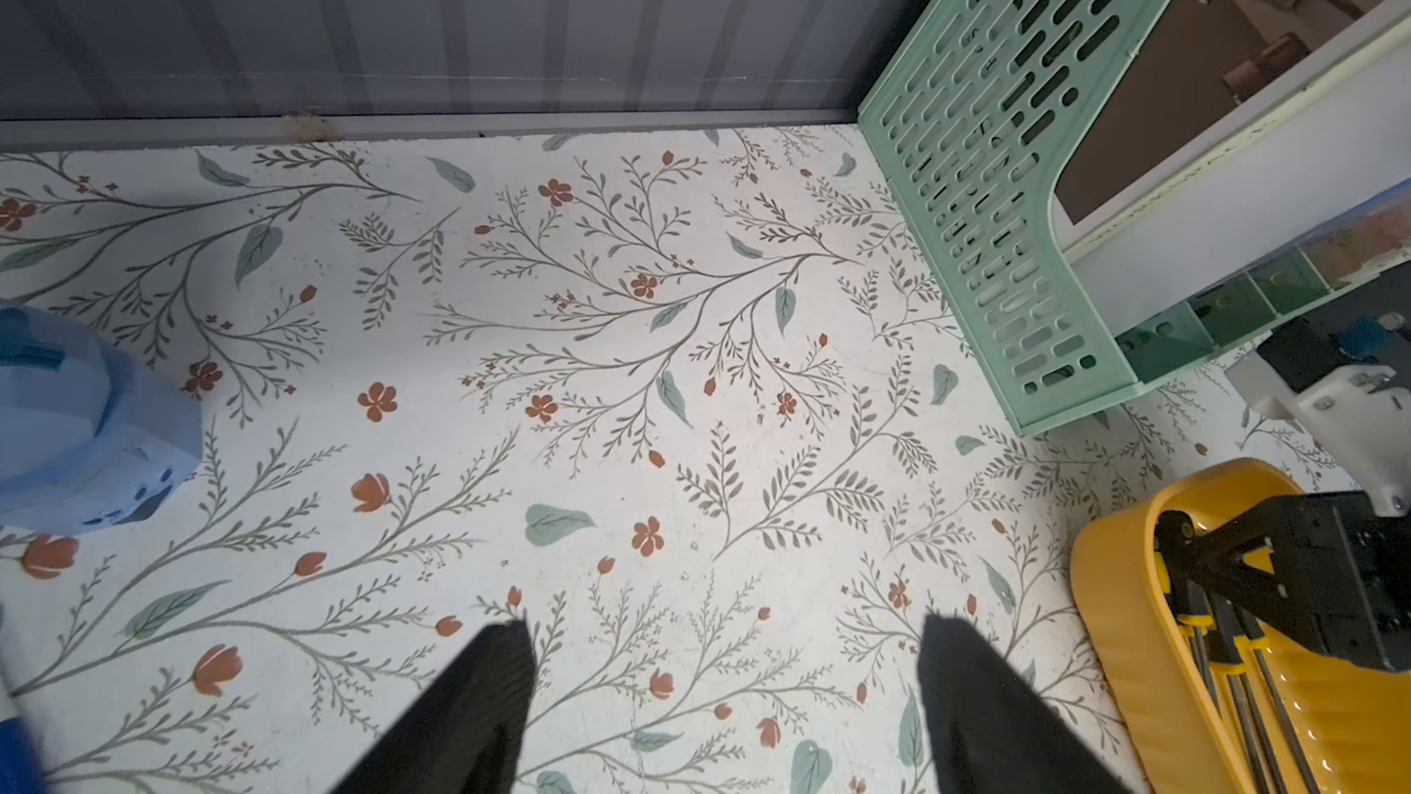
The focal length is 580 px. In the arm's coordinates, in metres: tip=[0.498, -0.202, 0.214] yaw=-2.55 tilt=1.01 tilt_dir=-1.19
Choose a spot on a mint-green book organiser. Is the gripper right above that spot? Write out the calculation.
Mint-green book organiser: pixel (985, 101)
Where the gripper would land: (587, 658)
Error right in the picture ≈ 0.201 m
Error up in the picture ≈ 0.277 m
Picture right, in the arm's axes = (cos(yaw), sin(yaw)) = (cos(-2.55), sin(-2.55)) = (-0.830, -0.558)
Picture up, in the arm's axes = (-sin(yaw), cos(yaw)) = (0.558, -0.830)
Move = error right × picture right + error up × picture up = 0.201 × (-0.830, -0.558) + 0.277 × (0.558, -0.830) = (-0.012, -0.342) m
Target = tip + move = (0.498, -0.202) + (-0.012, -0.342) = (0.486, -0.544) m
Length of the move = √((-0.012)² + (-0.342)²) = 0.342 m
Lined up (within 0.02 m)? 0.342 ≥ 0.02, so no
